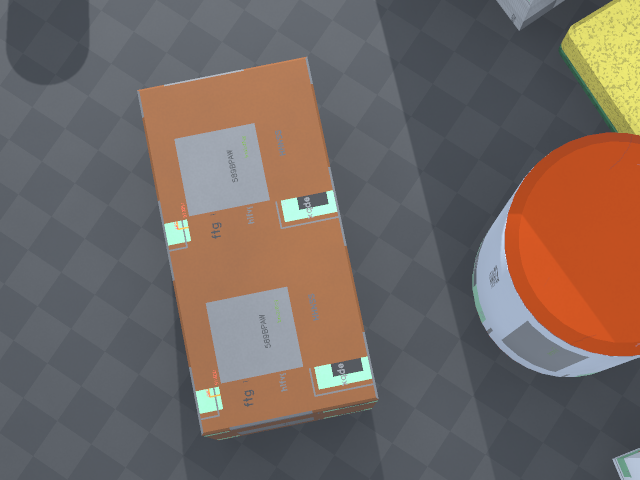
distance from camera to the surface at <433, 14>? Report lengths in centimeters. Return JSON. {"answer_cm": 58.1}
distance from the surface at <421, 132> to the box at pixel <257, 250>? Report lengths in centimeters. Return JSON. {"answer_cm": 11.8}
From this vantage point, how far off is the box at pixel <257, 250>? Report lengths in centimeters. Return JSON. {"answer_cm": 48.5}
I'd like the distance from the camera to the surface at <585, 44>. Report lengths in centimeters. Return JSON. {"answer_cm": 55.0}
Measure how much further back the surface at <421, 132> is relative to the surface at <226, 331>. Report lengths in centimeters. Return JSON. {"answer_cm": 9.3}
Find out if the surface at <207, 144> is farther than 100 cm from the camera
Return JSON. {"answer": false}
